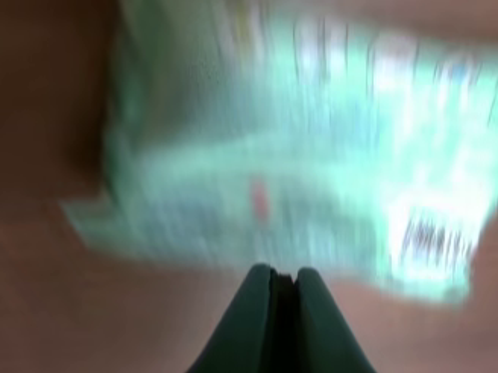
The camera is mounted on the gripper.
Give me the range from the camera to the teal packet. Answer in m. Answer: about 0.137 metres
